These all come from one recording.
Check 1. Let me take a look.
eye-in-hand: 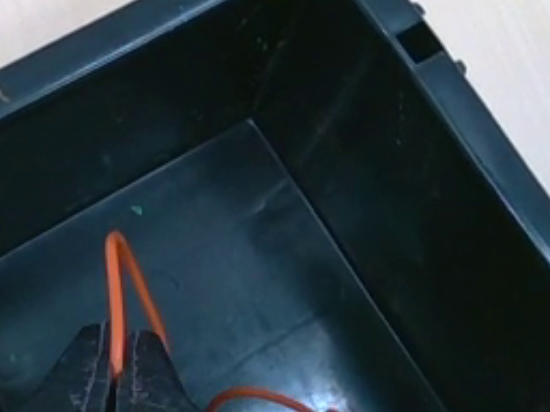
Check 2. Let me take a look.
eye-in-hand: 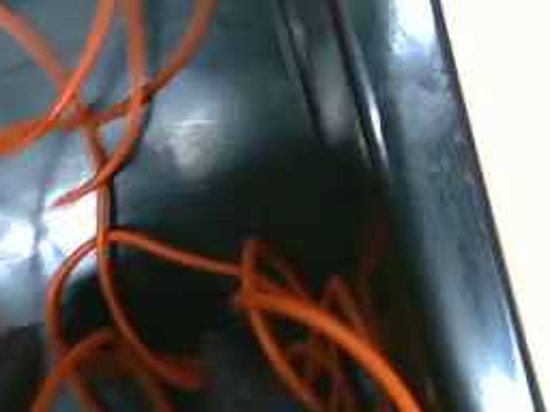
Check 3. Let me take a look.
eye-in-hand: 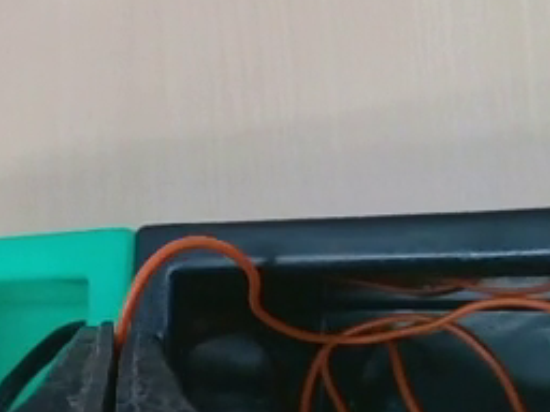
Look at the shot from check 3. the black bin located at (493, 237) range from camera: 0.14m.
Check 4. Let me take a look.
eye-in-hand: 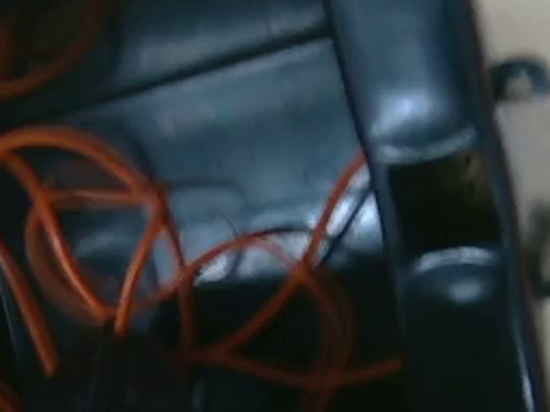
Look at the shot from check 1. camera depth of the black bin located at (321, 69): 0.19m.
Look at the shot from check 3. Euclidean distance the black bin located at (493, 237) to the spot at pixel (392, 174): 0.09m.
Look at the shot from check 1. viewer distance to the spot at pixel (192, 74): 0.18m.
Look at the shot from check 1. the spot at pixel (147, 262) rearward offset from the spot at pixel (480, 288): 0.04m.
